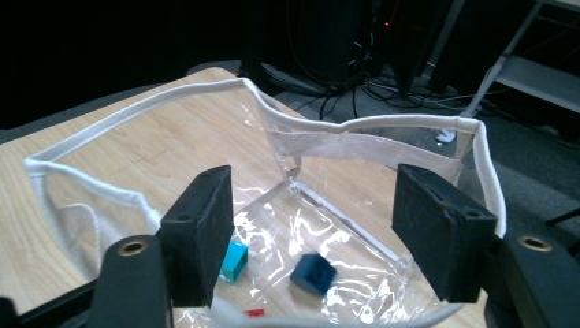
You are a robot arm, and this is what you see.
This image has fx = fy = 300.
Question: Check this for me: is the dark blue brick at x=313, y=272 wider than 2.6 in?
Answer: no

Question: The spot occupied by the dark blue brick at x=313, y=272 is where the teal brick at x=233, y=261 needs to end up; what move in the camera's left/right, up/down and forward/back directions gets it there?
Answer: 3.2 in to the right, 0.5 in down, 0.3 in forward

